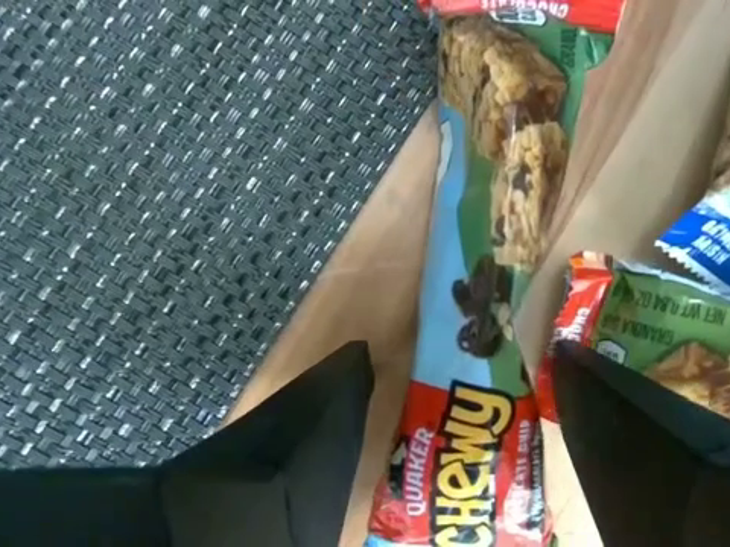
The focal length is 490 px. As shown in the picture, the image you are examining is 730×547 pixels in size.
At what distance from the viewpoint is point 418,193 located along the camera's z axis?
0.359ft

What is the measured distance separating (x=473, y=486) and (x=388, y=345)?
1.33 inches

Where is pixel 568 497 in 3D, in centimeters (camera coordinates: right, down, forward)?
(4.6, 5.1, 10.9)

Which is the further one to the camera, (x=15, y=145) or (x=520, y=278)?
(x=15, y=145)

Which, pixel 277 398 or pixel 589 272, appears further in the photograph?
pixel 589 272

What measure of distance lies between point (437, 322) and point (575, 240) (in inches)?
1.60

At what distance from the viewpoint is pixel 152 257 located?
0.109 metres

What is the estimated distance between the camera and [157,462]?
109 millimetres

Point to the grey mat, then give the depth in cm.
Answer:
(116, 198), 10.9 cm

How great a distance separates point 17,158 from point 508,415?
0.113 metres

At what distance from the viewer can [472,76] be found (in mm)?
91

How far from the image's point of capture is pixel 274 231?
109 millimetres

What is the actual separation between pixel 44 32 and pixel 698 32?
5.77 inches

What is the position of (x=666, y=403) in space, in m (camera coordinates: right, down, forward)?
(0.045, 0.019, 0.069)

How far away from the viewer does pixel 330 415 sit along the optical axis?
0.076 metres

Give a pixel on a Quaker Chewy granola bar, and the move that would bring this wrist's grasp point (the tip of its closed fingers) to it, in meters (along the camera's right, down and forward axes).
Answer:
(479,289), offset (0.001, -0.016, -0.016)

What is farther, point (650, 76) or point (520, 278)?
point (650, 76)

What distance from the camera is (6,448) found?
10.9cm

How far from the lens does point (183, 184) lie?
10.9 centimetres
